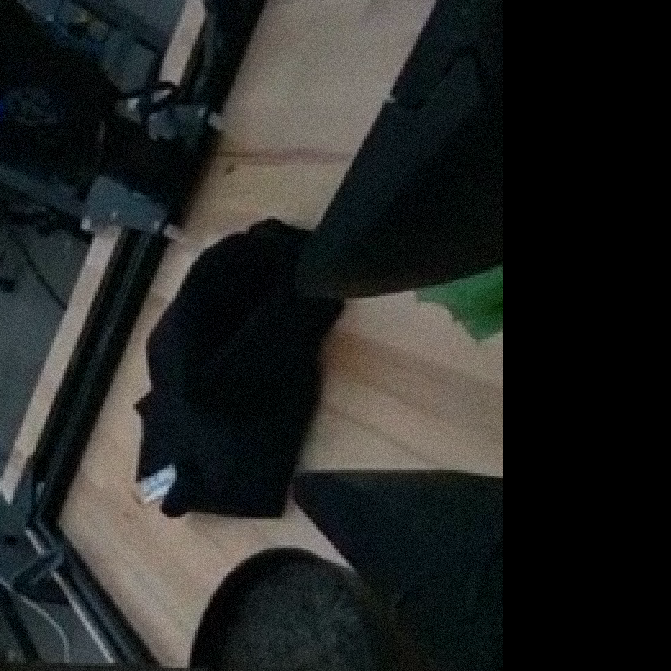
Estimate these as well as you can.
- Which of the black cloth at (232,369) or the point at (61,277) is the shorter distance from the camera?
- The black cloth at (232,369)
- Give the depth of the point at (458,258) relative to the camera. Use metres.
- 0.093 m
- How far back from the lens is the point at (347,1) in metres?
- 0.660 m
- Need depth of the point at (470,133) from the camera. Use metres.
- 0.065 m
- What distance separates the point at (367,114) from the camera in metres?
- 0.589 m
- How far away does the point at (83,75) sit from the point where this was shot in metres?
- 0.664 m
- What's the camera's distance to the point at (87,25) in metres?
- 3.345 m
